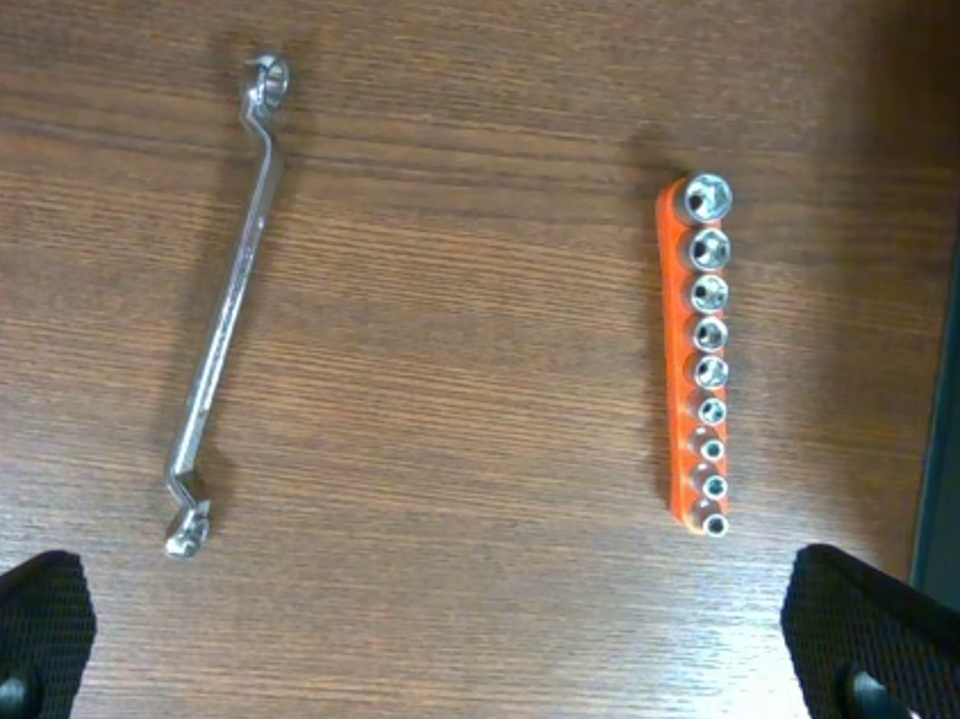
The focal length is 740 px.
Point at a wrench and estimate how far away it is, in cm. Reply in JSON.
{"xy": [267, 89], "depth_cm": 23.7}
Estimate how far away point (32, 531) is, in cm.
24.7
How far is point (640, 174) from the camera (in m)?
0.25
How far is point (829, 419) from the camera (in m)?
0.27
